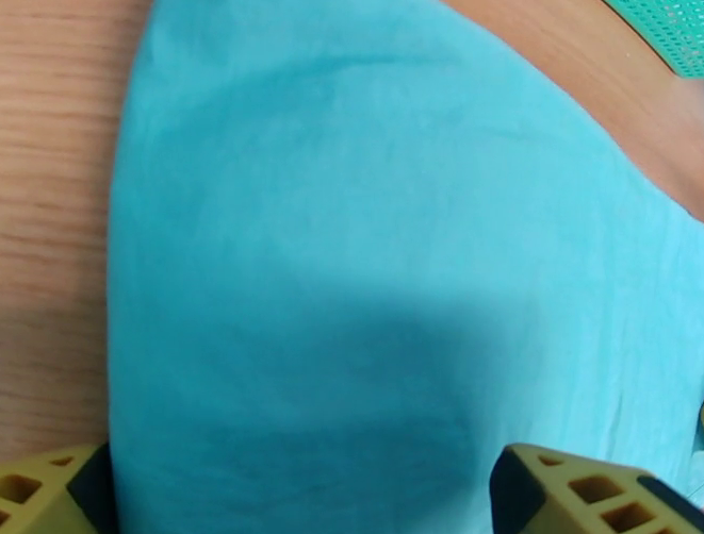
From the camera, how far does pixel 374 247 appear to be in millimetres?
117

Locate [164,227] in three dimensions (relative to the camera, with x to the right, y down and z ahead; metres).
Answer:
(-0.042, -0.009, 0.094)

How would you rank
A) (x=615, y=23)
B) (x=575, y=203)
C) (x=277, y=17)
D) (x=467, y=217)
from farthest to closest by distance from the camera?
(x=615, y=23) > (x=575, y=203) > (x=467, y=217) > (x=277, y=17)

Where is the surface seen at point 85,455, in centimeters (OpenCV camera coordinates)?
(-5.5, 4.0, 7.5)

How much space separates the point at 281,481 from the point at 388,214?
0.07m

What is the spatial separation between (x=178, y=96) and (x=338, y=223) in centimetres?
5.2

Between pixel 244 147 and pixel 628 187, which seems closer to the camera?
pixel 244 147

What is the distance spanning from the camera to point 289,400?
0.339 feet

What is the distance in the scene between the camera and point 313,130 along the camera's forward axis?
0.367 ft

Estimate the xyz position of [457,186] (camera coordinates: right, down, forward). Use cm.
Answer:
(3.2, -2.4, 13.2)

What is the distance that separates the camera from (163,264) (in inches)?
3.69

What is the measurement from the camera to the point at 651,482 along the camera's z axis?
62 millimetres

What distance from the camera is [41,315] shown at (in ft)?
0.28

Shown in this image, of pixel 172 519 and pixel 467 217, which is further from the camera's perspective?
pixel 467 217

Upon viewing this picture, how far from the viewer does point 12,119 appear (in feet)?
0.27

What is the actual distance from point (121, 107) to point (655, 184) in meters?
0.30

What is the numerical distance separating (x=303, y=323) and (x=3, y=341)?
0.07 metres

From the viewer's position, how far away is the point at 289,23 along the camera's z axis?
0.11 meters

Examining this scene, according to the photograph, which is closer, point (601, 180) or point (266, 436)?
point (266, 436)

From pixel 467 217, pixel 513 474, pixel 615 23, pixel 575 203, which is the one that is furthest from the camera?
pixel 615 23

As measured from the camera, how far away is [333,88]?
11.6cm

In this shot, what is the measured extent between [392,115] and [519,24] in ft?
0.37

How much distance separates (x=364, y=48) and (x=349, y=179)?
43mm
